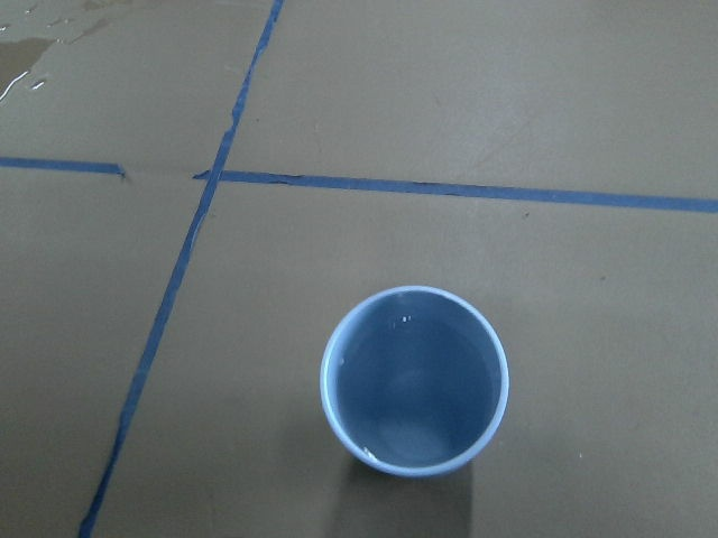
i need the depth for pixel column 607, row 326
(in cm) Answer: 31.7 cm
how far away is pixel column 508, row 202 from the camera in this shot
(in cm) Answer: 36.6 cm
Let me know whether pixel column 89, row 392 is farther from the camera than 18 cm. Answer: yes
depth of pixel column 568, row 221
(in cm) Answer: 35.2 cm
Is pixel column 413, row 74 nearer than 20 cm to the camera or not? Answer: no
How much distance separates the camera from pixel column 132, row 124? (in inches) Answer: 18.0 in
